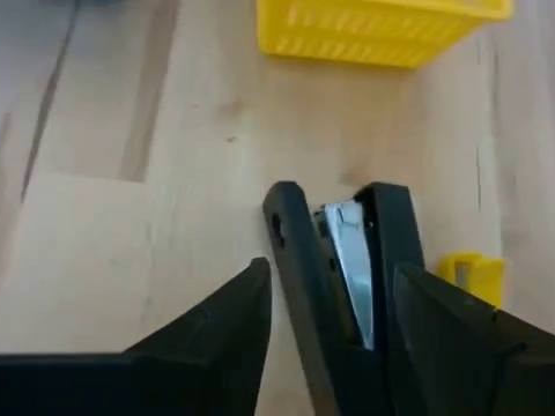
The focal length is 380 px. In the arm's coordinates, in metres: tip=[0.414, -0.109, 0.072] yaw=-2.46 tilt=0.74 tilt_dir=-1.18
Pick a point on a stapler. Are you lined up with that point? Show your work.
Stapler: pixel (340, 272)
Where the gripper would land if it went straight down: (302, 295)
Offset right in the picture ≈ 0.017 m
Offset up in the picture ≈ 0.010 m
Picture right, in the arm's axes = (cos(yaw), sin(yaw)) = (cos(-2.46), sin(-2.46)) = (-0.777, -0.630)
Picture up, in the arm's axes = (-sin(yaw), cos(yaw)) = (0.630, -0.777)
Move = offset right × picture right + offset up × picture up = 0.017 × (-0.777, -0.630) + 0.010 × (0.630, -0.777) = (-0.007, -0.018) m
New position = tip + move = (0.414, -0.109) + (-0.007, -0.018) = (0.407, -0.127) m
Length of the move = √((-0.007)² + (-0.018)²) = 0.019 m
Lined up (within 0.02 m)? 0.019 < 0.02, so yes
